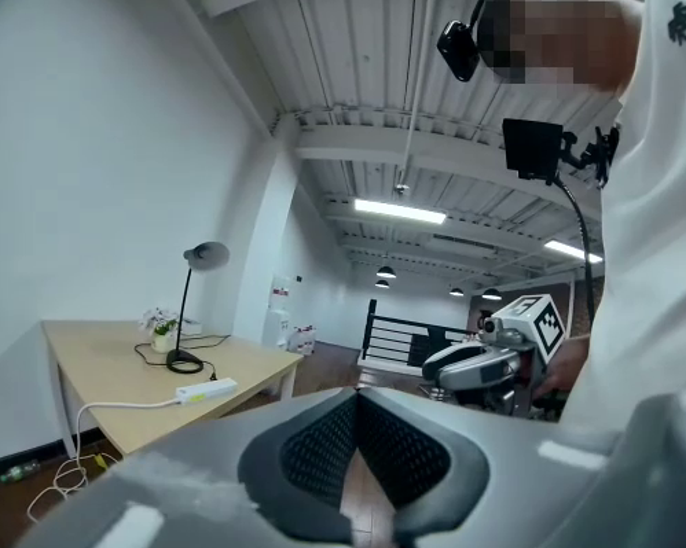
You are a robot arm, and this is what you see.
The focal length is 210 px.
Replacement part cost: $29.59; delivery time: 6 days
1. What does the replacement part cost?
$29.59
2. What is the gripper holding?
Nothing, it's empty.
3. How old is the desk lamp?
The photo can't show how old the lamp is.
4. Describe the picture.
A gripper's view of a white-walled room with a wooden table holding a lamp, flowers and a power strip, and a person in white on the right holding a device with a black-and-white marker.
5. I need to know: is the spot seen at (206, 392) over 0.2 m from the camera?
Yes.
